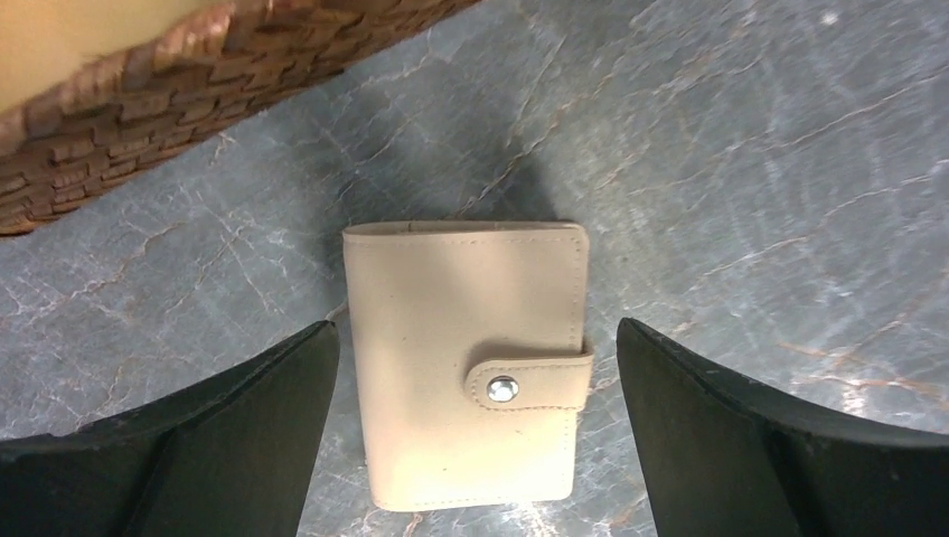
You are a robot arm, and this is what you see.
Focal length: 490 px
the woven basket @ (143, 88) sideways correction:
left by 2.1 inches
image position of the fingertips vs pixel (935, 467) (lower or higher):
higher
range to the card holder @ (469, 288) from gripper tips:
0.6 inches
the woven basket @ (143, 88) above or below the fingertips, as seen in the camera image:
above
